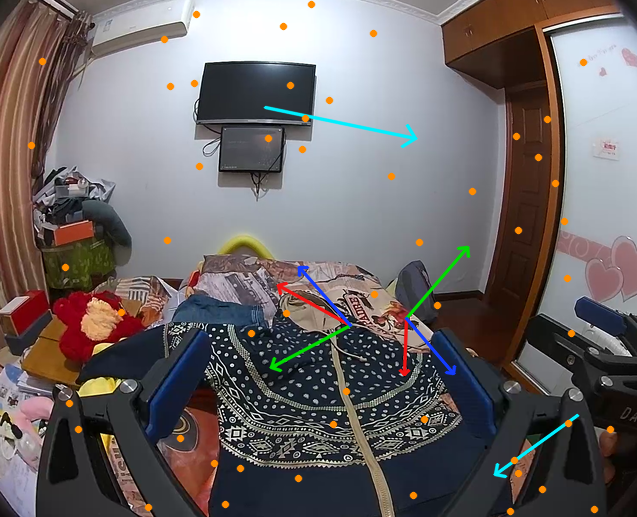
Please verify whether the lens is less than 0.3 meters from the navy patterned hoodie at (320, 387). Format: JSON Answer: {"value": false}
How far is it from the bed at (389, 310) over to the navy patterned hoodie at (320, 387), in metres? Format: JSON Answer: {"value_m": 0.48}
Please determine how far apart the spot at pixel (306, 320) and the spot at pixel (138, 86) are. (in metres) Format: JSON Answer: {"value_m": 1.90}
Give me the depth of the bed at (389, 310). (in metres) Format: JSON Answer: {"value_m": 0.87}
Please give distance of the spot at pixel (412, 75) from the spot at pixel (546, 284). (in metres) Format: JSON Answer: {"value_m": 1.67}
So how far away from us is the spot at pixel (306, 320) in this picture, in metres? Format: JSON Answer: {"value_m": 0.71}
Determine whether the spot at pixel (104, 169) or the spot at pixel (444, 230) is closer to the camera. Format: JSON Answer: {"value": "spot at pixel (104, 169)"}
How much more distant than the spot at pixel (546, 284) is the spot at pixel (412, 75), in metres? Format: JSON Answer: {"value_m": 0.59}
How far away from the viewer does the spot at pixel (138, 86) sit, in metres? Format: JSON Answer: {"value_m": 1.22}
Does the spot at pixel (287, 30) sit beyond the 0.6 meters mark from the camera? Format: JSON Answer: {"value": true}
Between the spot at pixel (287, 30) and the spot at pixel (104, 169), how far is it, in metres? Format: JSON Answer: {"value_m": 1.61}
